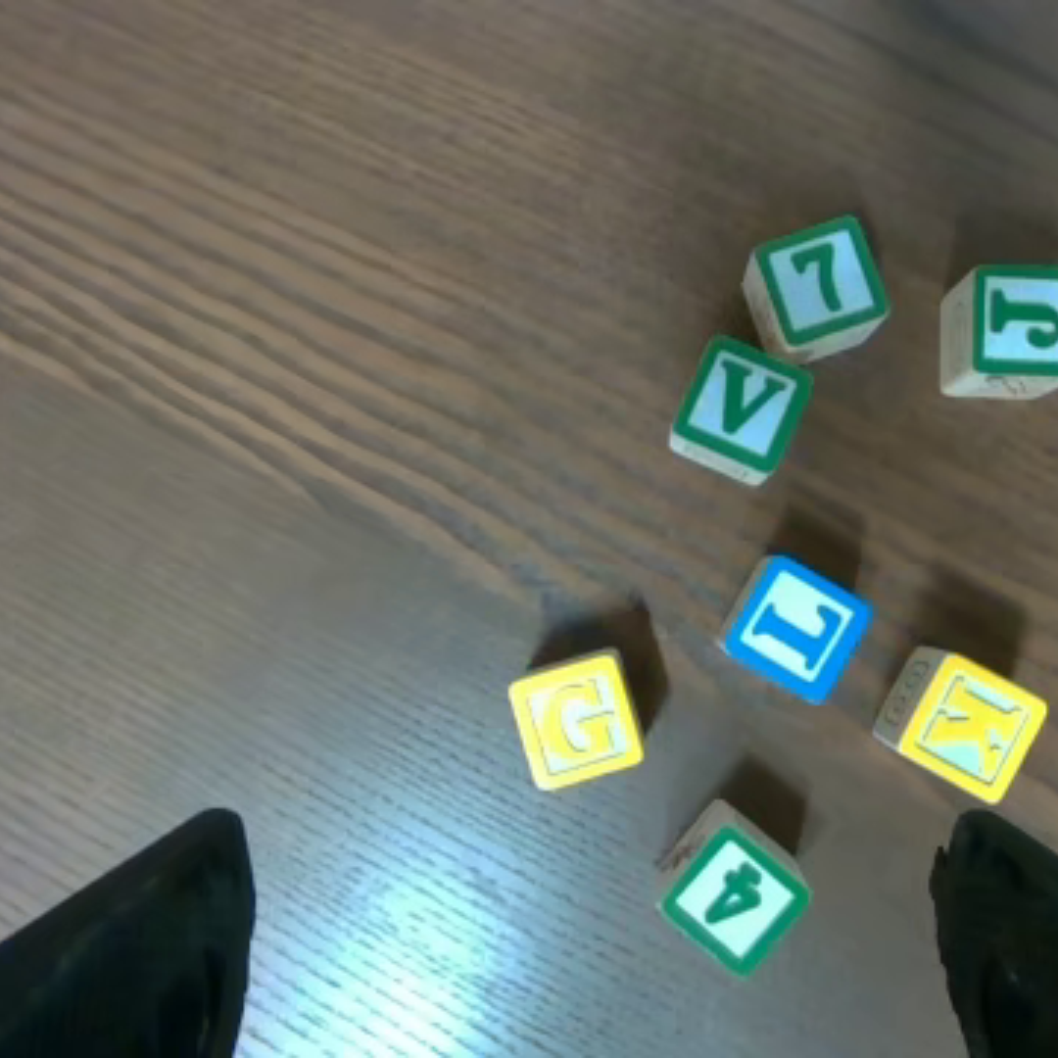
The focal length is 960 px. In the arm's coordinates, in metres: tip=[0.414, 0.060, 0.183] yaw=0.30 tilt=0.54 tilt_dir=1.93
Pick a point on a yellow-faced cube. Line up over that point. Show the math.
Yellow-faced cube: pixel (574, 715)
Where the gripper would land: (603, 708)
Gap right in the image: about -0.008 m
Gap up in the image: about -0.002 m
Image right, in the arm's axes = (cos(yaw), sin(yaw)) = (cos(0.30), sin(0.30)) = (0.955, 0.296)
Image up, in the arm's axes = (-sin(yaw), cos(yaw)) = (-0.296, 0.955)
Move = gap right * image right + gap up * image up = -0.008 * (0.955, 0.296) + (-0.002) * (-0.296, 0.955) = (-0.007, -0.004) m
New position = tip + move = (0.414, 0.060) + (-0.007, -0.004) = (0.407, 0.056) m
Length of the move = sqrt((-0.007)^2 + (-0.004)^2) = 0.008 m
Already lined up (within 0.02 m)? 0.008 < 0.02, so yes
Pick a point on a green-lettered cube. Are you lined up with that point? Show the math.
Green-lettered cube: pixel (1012, 318)
Where the gripper would land: (603, 708)
Gap right in the image: about 0.109 m
Gap up in the image: about 0.105 m
Image right, in the arm's axes = (cos(yaw), sin(yaw)) = (cos(0.30), sin(0.30)) = (0.955, 0.296)
Image up, in the arm's axes = (-sin(yaw), cos(yaw)) = (-0.296, 0.955)
Move = gap right * image right + gap up * image up = 0.109 * (0.955, 0.296) + 0.105 * (-0.296, 0.955) = (0.073, 0.133) m
New position = tip + move = (0.414, 0.060) + (0.073, 0.133) = (0.487, 0.193) m
Length of the move = sqrt(0.073^2 + 0.133^2) = 0.152 m
Lined up (within 0.02 m)? 0.152 >= 0.02, so no
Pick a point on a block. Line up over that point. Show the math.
Block: pixel (962, 721)
Where the gripper would land: (603, 708)
Gap right in the image: about 0.094 m
Gap up in the image: about -0.002 m
Image right, in the arm's axes = (cos(yaw), sin(yaw)) = (cos(0.30), sin(0.30)) = (0.955, 0.296)
Image up, in the arm's axes = (-sin(yaw), cos(yaw)) = (-0.296, 0.955)
Move = gap right * image right + gap up * image up = 0.094 * (0.955, 0.296) + (-0.002) * (-0.296, 0.955) = (0.090, 0.026) m
New position = tip + move = (0.414, 0.060) + (0.090, 0.026) = (0.504, 0.086) m
Length of the move = sqrt(0.090^2 + 0.026^2) = 0.094 m
Already lined up (within 0.02 m)? 0.094 >= 0.02, so no
